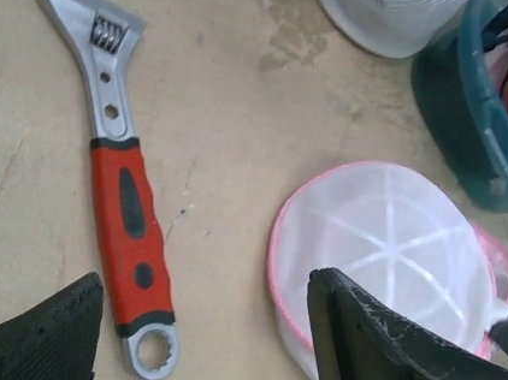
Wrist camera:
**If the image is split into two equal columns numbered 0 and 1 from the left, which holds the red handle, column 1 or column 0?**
column 0

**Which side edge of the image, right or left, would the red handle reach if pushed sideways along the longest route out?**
right

